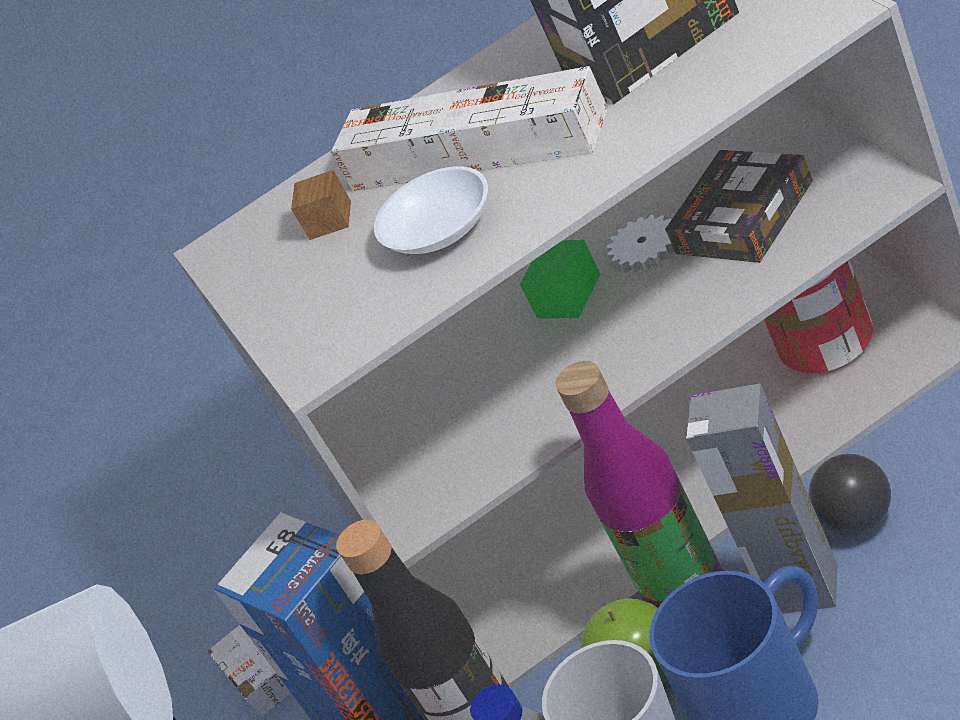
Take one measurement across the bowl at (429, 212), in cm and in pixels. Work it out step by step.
Actual span: about 8.0 cm
Opposite edges: (377, 239), (487, 184)
Apparent span = sqrt((487 - 377)^2 + (239 - 184)^2) = 123 px
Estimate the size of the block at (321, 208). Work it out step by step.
Actual span: about 4.0 cm
Opposite edges: (311, 177), (330, 232)
Apparent span = sqrt((330 - 311)^2 + (232 - 177)^2) = 58 px
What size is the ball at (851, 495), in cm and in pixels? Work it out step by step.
Actual span: about 5.6 cm
Opposite edges: (834, 456), (866, 531)
Apparent span = sqrt((866 - 834)^2 + (531 - 456)^2) = 82 px
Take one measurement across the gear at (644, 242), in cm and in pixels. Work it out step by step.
Actual span: about 4.6 cm
Opposite edges: (608, 249), (668, 239)
Apparent span = sqrt((668 - 608)^2 + (249 - 239)^2) = 61 px
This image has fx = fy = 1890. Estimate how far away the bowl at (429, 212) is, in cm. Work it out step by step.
Distance = focal length * actual span / apparent span = 1890 * 8.0 / 123 = 122.9 cm
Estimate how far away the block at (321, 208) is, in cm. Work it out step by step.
Distance = focal length * actual span / apparent span = 1890 * 4.0 / 58 = 130.3 cm
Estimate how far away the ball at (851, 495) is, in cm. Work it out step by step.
Distance = focal length * actual span / apparent span = 1890 * 5.6 / 82 = 129.1 cm
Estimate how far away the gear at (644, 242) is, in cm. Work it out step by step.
Distance = focal length * actual span / apparent span = 1890 * 4.6 / 61 = 142.5 cm
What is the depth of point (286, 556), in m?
1.245
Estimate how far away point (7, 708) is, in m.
0.802
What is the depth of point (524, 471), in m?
1.272
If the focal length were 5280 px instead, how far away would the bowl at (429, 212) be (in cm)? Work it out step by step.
Distance = focal length * actual span / apparent span = 5280 * 8.0 / 123 = 343.4 cm
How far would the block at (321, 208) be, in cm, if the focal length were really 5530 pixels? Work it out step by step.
Distance = focal length * actual span / apparent span = 5530 * 4.0 / 58 = 381.4 cm
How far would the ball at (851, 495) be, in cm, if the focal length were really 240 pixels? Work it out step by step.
Distance = focal length * actual span / apparent span = 240 * 5.6 / 82 = 16.4 cm
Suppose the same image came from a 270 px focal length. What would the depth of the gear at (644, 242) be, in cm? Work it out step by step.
Distance = focal length * actual span / apparent span = 270 * 4.6 / 61 = 20.4 cm
